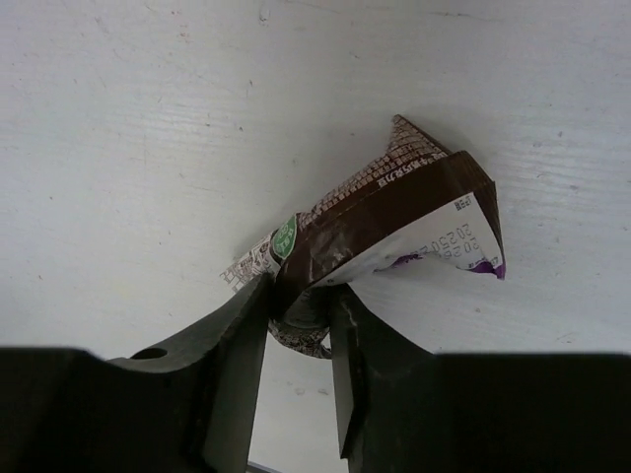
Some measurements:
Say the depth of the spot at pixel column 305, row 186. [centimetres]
about 14.8 centimetres
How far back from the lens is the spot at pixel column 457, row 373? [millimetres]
about 33 millimetres
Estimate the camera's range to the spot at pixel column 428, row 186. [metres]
about 0.105 metres
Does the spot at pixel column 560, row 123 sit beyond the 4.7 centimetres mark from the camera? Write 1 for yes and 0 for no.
1
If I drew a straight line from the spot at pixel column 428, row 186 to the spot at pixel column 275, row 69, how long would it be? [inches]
about 2.6 inches
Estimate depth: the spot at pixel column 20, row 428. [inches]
about 1.2 inches
